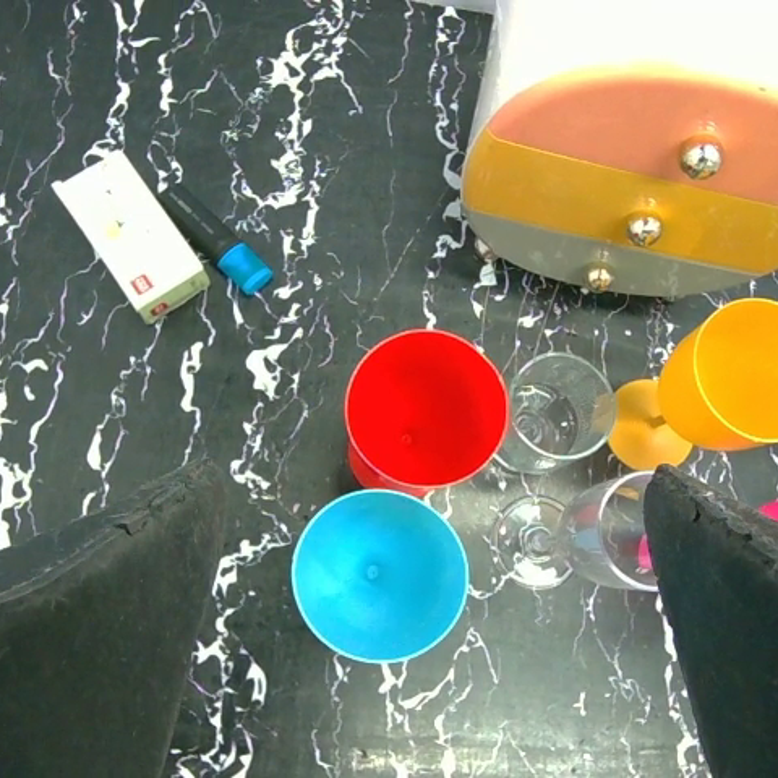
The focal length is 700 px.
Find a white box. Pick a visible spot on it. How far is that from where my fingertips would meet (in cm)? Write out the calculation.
Where the fingertips would meet: at (433, 479), depth ~ 14.9 cm
White box: at (140, 243), depth ~ 49.2 cm
Forward = object depth - fingertip depth = 49.2 - 14.9 = 34.3 cm
Right of the fingertips ~ -21.2 cm
Down from the fingertips ~ -12.5 cm
Distance = sqrt(forward**2 + right**2 + down**2) = sqrt(34.3**2 + (-21.2)**2 + (-12.5)**2) = 42.2 cm
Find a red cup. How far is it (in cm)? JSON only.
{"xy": [425, 406], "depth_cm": 43.3}
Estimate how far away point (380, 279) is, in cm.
54.8
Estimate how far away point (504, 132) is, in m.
0.385
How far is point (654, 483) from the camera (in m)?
0.146
